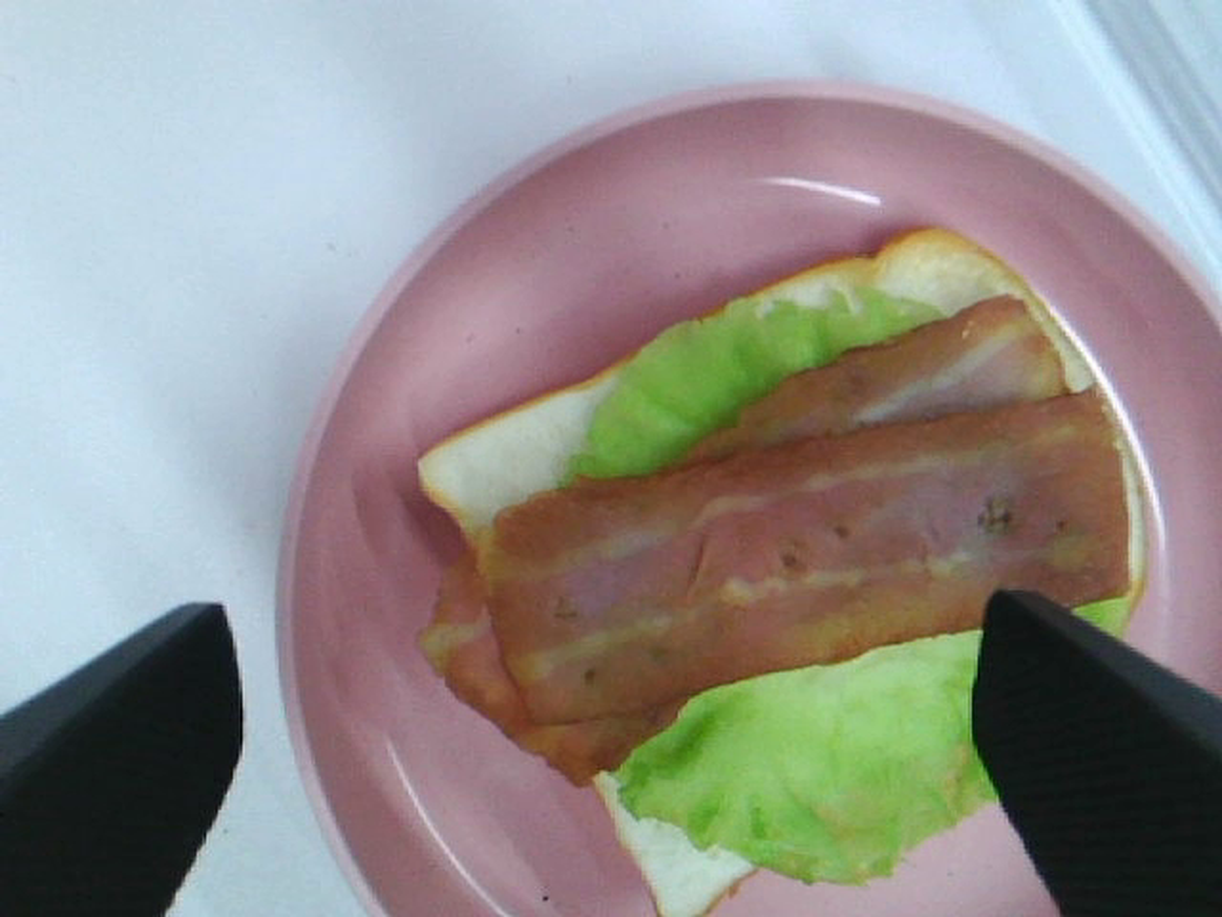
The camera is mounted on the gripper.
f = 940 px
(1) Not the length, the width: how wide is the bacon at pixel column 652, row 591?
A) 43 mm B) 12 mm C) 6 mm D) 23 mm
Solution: A)
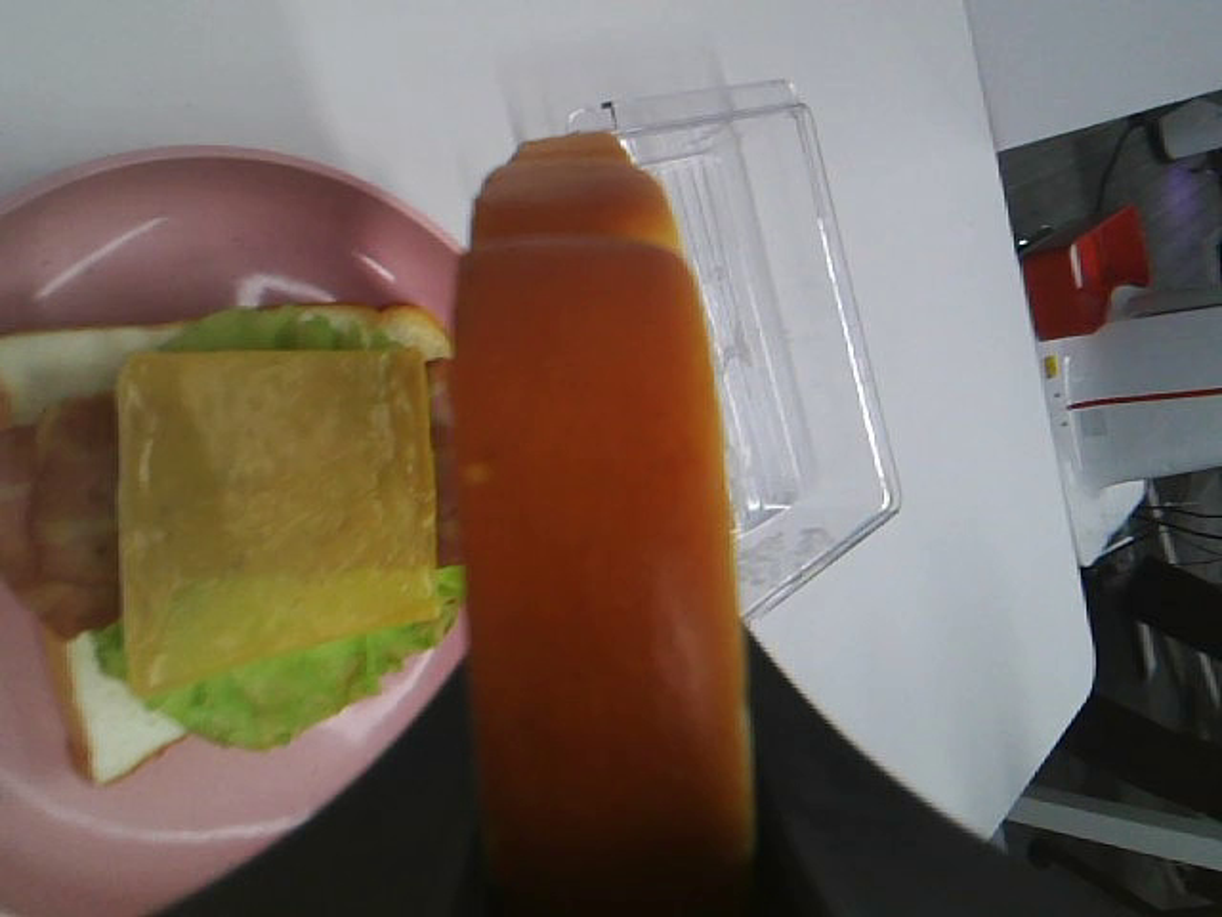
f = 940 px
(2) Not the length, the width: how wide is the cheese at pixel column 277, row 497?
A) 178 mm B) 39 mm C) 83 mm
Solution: C)
